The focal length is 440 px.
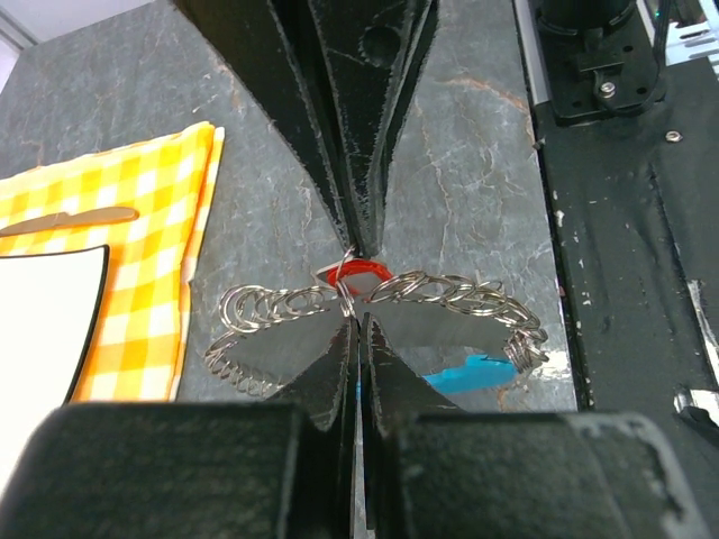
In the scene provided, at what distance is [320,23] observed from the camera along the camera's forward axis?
7.9cm

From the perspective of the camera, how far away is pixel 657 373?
0.233 metres

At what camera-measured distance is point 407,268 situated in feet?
1.007

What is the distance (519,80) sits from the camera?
0.341m

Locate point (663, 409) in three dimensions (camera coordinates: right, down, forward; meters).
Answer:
(0.154, 0.072, 0.226)

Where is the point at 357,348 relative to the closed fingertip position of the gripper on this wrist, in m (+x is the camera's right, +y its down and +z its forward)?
(0.000, 0.002, -0.032)

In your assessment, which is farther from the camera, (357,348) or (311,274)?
(311,274)

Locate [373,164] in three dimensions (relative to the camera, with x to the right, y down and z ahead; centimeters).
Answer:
(0.2, -2.7, 11.2)

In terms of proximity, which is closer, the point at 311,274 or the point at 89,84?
the point at 311,274

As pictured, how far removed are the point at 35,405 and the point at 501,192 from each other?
1.291 feet

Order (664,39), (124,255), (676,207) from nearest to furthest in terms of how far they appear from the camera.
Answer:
1. (676,207)
2. (664,39)
3. (124,255)

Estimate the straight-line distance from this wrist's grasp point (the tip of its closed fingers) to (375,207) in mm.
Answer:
42

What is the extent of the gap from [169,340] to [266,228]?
116 millimetres

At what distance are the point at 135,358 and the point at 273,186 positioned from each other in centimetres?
17.8

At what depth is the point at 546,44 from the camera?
1.094 ft

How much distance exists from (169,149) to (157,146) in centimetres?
1.9

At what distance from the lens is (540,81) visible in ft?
1.092

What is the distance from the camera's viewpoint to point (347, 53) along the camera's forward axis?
0.277ft

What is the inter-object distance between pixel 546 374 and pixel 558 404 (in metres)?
0.018

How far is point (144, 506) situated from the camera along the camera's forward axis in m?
0.029

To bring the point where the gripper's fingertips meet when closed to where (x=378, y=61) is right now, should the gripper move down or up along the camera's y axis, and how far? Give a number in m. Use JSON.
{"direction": "up", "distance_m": 0.060}

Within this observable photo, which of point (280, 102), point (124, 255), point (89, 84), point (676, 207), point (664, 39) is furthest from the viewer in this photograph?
point (89, 84)

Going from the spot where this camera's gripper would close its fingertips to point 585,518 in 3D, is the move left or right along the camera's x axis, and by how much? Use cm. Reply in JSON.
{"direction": "right", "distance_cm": 1.6}

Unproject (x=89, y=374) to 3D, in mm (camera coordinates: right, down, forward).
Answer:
(-224, 84, 354)

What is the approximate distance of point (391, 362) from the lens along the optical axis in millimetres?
104

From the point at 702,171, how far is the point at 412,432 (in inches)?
12.38

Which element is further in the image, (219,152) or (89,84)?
(89,84)
